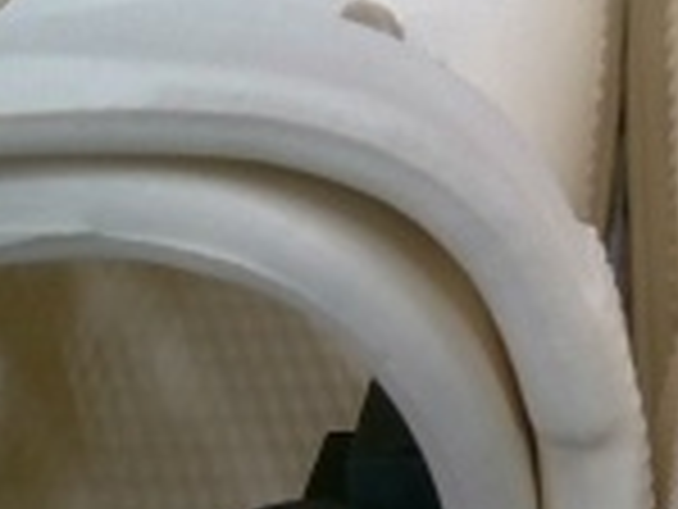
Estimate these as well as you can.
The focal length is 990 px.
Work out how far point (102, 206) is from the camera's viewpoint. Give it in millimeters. 71 millimeters
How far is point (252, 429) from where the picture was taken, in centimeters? 16.5 centimeters
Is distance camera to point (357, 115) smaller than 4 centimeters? no
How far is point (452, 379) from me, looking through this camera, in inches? 2.7 inches
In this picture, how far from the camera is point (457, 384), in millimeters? 68 millimeters
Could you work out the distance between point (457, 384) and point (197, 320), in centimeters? 10.5 centimeters
